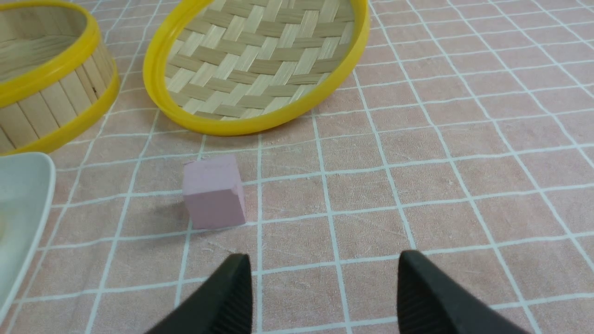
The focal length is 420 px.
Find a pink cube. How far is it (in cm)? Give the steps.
Location: (213, 193)
Endpoints: (205, 159), (221, 228)
Size in pixels = √((221 − 205)² + (228 − 159)²) = 71 px
True size ≈ 4.9 cm
Distance = focal length × true size / size in pixels = 420 × 4.9 / 71 = 29.0 cm
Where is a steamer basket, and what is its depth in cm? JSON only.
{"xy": [50, 100], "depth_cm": 35.5}
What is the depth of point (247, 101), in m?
0.382
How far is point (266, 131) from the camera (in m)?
0.367
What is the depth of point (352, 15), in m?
0.397
